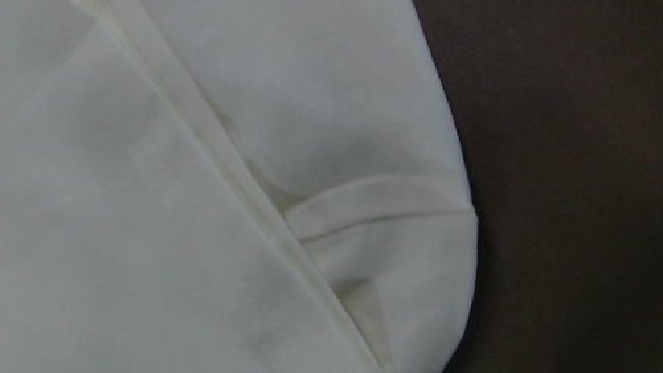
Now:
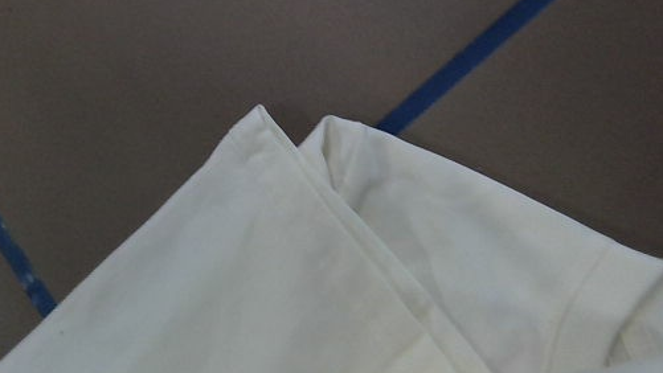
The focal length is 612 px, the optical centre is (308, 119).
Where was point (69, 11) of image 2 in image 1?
out of view
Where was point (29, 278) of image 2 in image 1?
out of view
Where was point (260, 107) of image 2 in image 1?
out of view
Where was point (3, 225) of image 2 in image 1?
out of view
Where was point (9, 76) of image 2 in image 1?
out of view
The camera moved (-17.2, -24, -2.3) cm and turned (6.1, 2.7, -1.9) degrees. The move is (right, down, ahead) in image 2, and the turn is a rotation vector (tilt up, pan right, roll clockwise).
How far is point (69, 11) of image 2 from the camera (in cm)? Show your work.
Same point in image 1: out of view, so can't triangulate
Estimated depth ≈ 31.0 cm
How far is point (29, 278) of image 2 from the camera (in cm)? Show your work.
Same point in image 1: out of view, so can't triangulate
Estimated depth ≈ 29.1 cm
